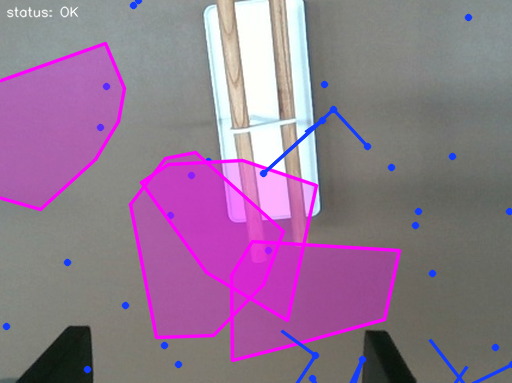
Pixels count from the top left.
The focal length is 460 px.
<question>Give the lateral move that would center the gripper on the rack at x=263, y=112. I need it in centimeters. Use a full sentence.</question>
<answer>Relative to the jaws, the side-to-side position of the rack at x=263, y=112 is 1.7 cm right.</answer>
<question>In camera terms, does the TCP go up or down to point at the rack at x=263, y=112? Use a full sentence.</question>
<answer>To be aimed dead at the rack at x=263, y=112, I should move in my camera view up.</answer>
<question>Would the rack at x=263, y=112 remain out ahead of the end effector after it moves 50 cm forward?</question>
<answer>No</answer>
